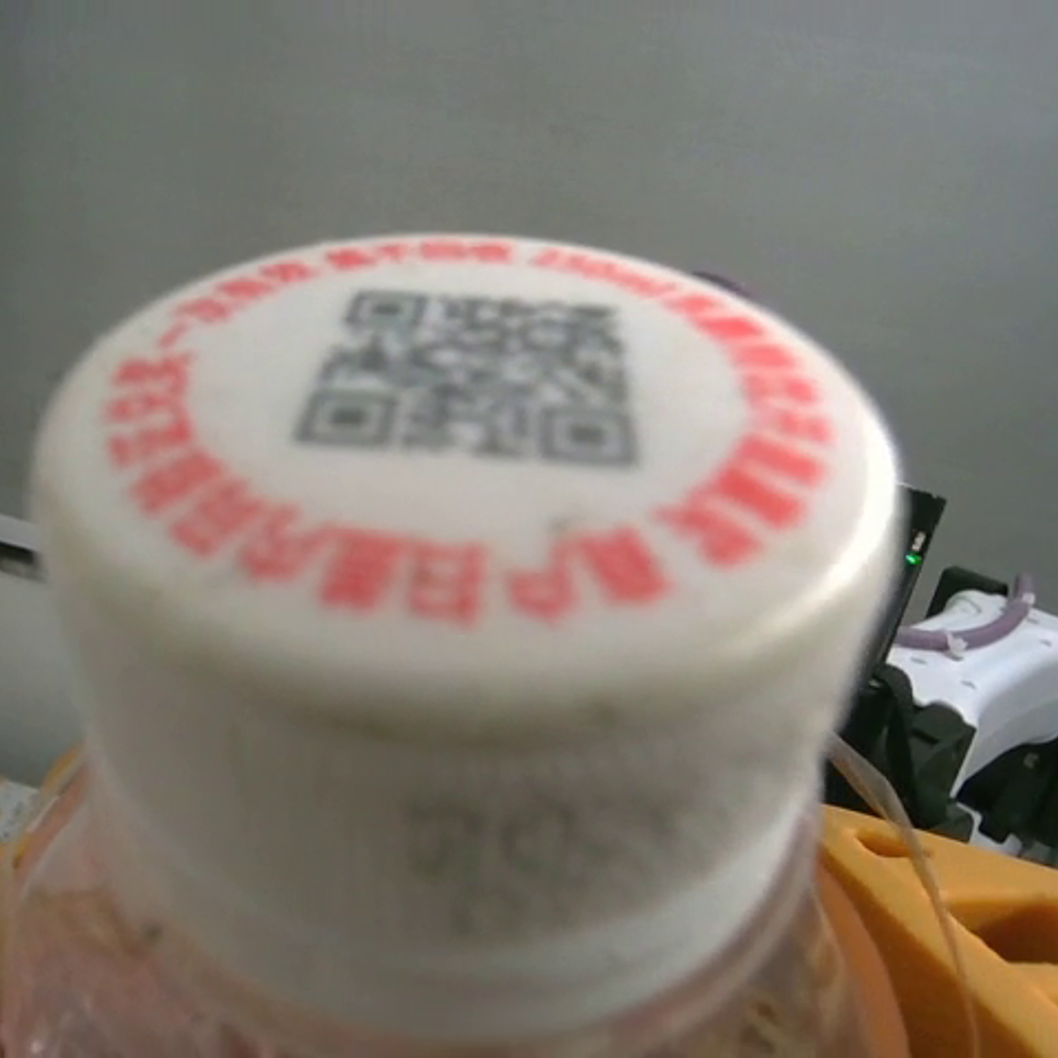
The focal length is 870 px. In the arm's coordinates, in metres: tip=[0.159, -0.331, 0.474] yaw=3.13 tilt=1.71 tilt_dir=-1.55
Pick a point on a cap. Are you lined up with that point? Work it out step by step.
Cap: pixel (468, 508)
Going straight down, the gripper lands at: (453, 852)
Gap right in the picture ≈ -0.007 m
Gap up in the picture ≈ -0.029 m (measured in the arm's xy plane; from this camera angle, the point appears above the landing spot)
Picture right, in the arm's axes = (cos(yaw), sin(yaw)) = (cos(3.13), sin(3.13)) = (-1.000, 0.012)
Picture up, in the arm's axes = (-sin(yaw), cos(yaw)) = (-0.012, -1.000)
Move = gap right * picture right + gap up * picture up = -0.007 * (-1.000, 0.012) + (-0.029) * (-0.012, -1.000) = (0.007, 0.029) m
Goal = tip + move = (0.159, -0.331) + (0.007, 0.029) = (0.166, -0.302) m
Length of the move = sqrt(0.007^2 + 0.029^2) = 0.030 m
Lined up (within 0.02 m)? 0.030 >= 0.02, so no
